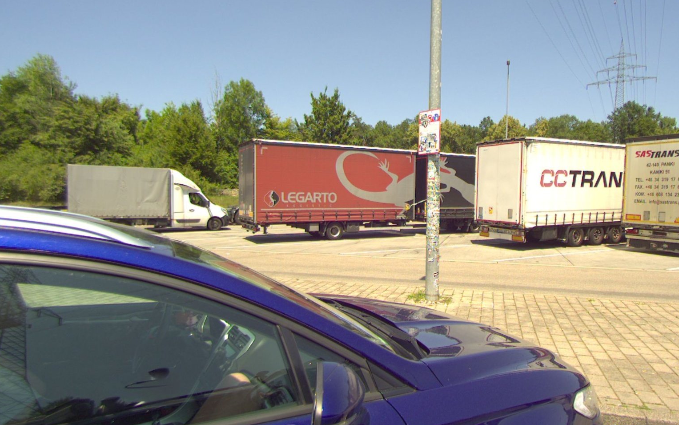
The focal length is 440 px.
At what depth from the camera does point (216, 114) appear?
42.2 meters

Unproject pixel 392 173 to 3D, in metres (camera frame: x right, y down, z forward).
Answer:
(2.51, -1.76, 20.38)

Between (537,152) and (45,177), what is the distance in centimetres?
3000

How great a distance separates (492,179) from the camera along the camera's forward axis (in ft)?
54.3

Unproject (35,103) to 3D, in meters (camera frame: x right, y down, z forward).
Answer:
(-28.12, -9.71, 43.35)

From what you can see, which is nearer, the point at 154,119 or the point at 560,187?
the point at 560,187

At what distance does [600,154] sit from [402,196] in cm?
858

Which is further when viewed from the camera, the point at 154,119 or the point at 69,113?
the point at 154,119

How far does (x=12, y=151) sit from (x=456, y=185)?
37748mm

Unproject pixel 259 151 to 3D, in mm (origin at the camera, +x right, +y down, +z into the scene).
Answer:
(-3105, -2311, 17663)

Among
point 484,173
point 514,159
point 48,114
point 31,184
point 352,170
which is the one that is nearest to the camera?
point 514,159

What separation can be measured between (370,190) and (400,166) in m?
1.90

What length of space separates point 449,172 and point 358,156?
17.2ft

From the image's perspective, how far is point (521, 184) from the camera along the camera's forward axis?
1545cm

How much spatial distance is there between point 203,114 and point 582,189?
1537 inches

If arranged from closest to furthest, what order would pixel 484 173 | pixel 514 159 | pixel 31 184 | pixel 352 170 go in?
pixel 514 159 → pixel 484 173 → pixel 352 170 → pixel 31 184

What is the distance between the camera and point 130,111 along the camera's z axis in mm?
47000

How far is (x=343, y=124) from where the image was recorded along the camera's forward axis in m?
45.5

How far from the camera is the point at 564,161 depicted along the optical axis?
1629 centimetres

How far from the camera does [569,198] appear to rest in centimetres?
1651

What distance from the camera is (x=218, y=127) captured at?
42.4 m

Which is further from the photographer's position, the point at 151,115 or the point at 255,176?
the point at 151,115

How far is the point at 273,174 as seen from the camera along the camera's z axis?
17958 mm
